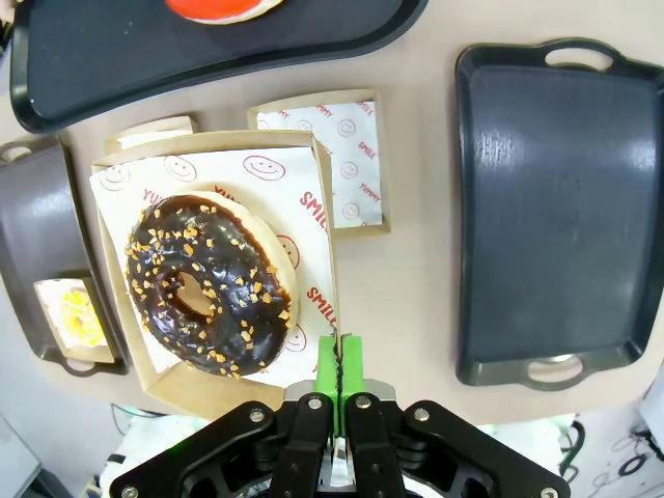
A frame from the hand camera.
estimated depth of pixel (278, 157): 5.1 in.
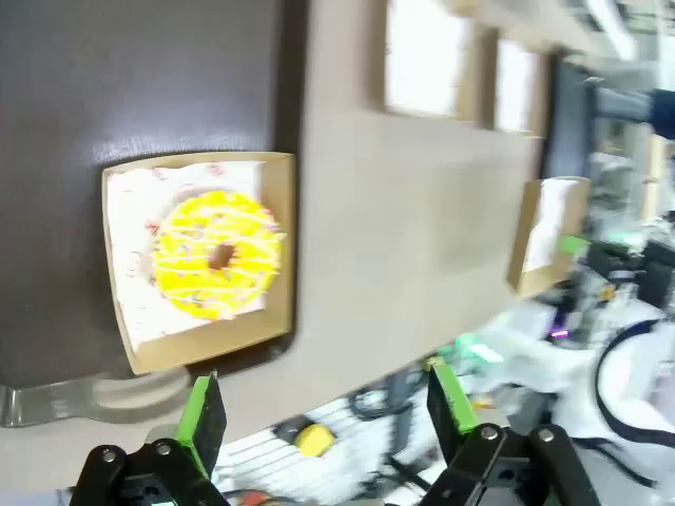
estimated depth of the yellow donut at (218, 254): 10.0 in.
